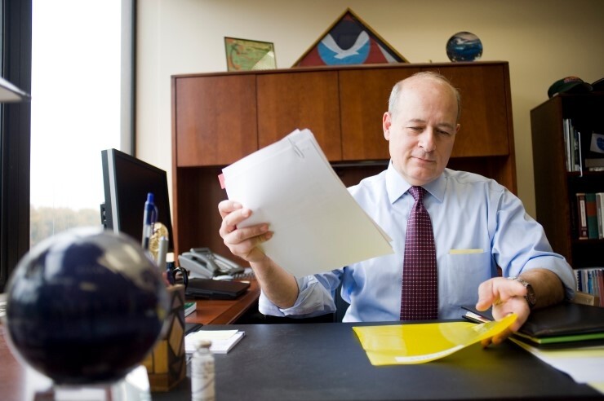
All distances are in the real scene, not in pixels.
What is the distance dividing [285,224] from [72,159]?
5.61 feet

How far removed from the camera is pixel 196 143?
2609 millimetres

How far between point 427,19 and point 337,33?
659mm

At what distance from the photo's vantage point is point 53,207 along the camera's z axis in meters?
1.96

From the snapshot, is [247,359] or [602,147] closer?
[247,359]

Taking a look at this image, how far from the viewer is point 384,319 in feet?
4.13

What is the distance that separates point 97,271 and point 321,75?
2366mm

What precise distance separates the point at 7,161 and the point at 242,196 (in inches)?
56.1

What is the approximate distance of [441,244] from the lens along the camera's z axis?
4.33ft

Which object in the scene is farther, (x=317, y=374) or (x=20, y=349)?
(x=317, y=374)

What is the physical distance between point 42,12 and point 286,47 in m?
1.47

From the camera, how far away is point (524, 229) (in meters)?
1.28

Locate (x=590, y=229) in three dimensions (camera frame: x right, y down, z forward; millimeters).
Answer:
(1670, 168, 2455)

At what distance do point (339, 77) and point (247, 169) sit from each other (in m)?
2.00

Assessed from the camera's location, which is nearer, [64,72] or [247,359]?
[247,359]

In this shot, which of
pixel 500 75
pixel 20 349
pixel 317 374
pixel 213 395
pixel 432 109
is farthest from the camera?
pixel 500 75

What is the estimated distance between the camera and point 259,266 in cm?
99

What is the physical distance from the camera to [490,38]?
2.91 m

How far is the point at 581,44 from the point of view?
9.50 ft

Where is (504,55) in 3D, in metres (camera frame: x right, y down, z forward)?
(1.38, -0.99, 2.90)

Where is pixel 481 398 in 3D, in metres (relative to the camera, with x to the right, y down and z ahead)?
(0.21, 0.23, 0.50)

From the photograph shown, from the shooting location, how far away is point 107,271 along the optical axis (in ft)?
1.23

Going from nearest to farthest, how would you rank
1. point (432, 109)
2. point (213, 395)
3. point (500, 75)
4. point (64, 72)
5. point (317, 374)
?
point (213, 395) < point (317, 374) < point (432, 109) < point (64, 72) < point (500, 75)
